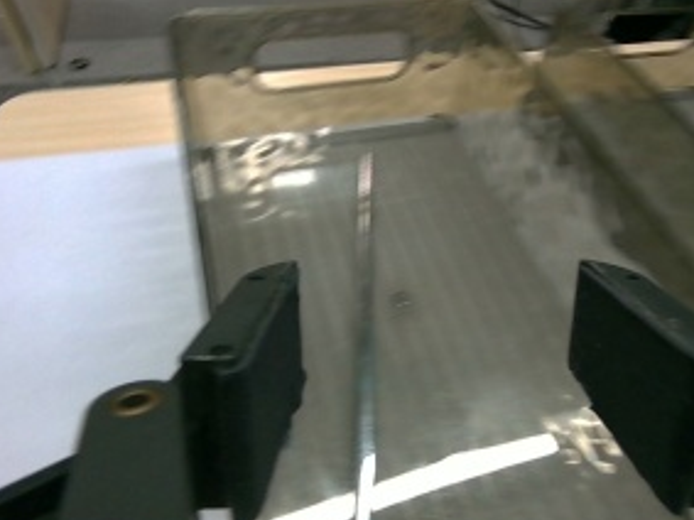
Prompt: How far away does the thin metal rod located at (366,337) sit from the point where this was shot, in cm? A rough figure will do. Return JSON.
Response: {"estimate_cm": 23}

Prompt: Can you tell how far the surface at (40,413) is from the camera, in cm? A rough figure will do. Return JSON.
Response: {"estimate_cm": 21}

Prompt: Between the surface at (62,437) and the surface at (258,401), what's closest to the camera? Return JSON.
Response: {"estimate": "surface at (258,401)"}

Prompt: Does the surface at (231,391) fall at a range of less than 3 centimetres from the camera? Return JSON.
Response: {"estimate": false}

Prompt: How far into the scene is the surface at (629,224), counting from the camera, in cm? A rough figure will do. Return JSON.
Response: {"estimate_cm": 19}

